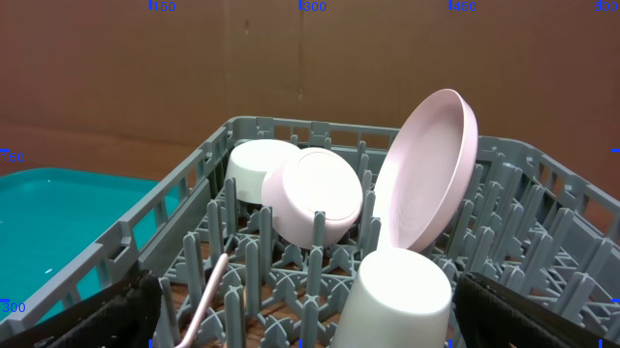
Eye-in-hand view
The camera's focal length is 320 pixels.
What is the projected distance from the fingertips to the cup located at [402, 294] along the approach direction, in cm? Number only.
6.5
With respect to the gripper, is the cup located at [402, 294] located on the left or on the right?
right
